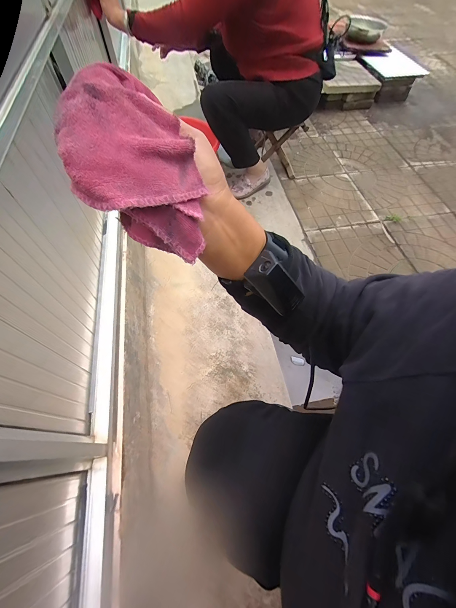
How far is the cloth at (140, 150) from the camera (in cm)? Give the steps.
Edge pixels: (58, 105), (202, 214)
Physical span ≈ 14.5 cm
Apparent span = √((202 - 58)² + (214 - 105)²) = 181 px
Focal length ≈ 250 px
Distance from the camera = focal length · physical span / apparent span = 250 · 14.5 / 181 = 20.0 cm
